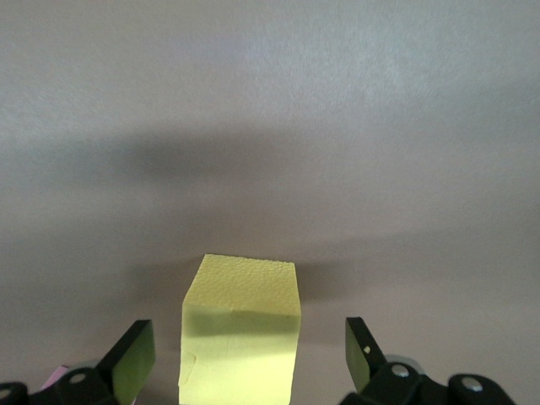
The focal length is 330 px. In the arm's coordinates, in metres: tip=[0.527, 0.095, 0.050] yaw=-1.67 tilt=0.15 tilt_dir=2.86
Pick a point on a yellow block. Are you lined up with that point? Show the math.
Yellow block: at (240, 308)
Spot straight below the gripper: (250, 320)
Offset right in the picture ≈ -0.006 m
Offset up in the picture ≈ 0.005 m
Picture right, in the arm's axes = (cos(yaw), sin(yaw)) = (cos(-1.67), sin(-1.67)) = (-0.099, -0.995)
Picture up, in the arm's axes = (-sin(yaw), cos(yaw)) = (0.995, -0.099)
Move = offset right × picture right + offset up × picture up = -0.006 × (-0.099, -0.995) + 0.005 × (0.995, -0.099) = (0.006, 0.005) m
Goal = tip + move = (0.527, 0.095) + (0.006, 0.005) = (0.533, 0.100) m
Distance to move = √(0.006² + 0.005²) = 0.008 m
Lined up (within 0.02 m)? 0.008 < 0.02, so yes
